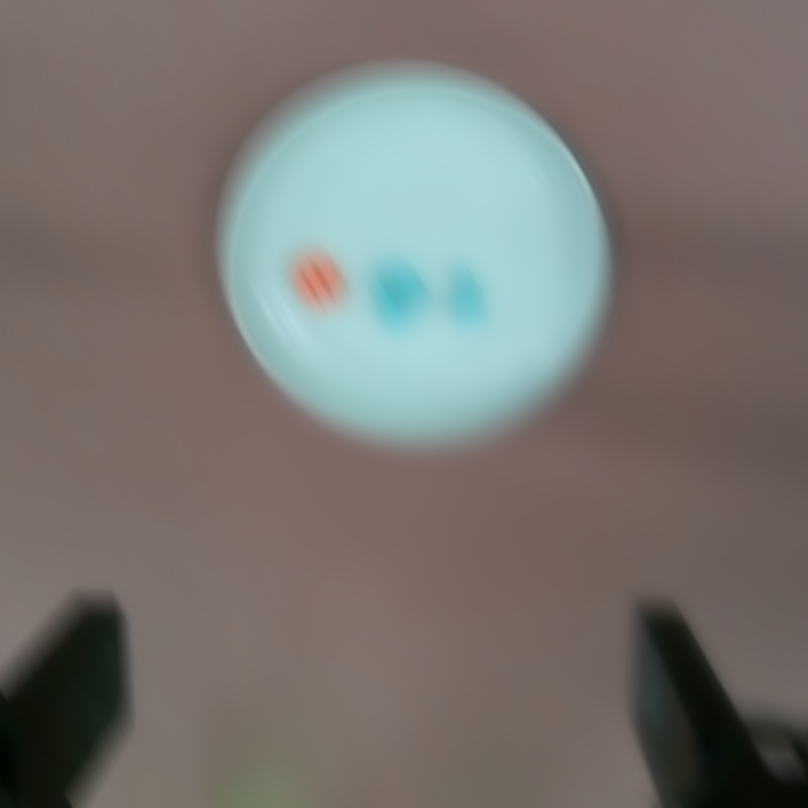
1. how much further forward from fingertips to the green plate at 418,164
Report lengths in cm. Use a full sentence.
Looking down the gripper's axis, the fingertips are behind the green plate at 418,164 by 30.4 cm.
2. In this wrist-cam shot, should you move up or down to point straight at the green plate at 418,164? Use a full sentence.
Aiming the end effector at the green plate at 418,164 requires, in the camera image, a move up.
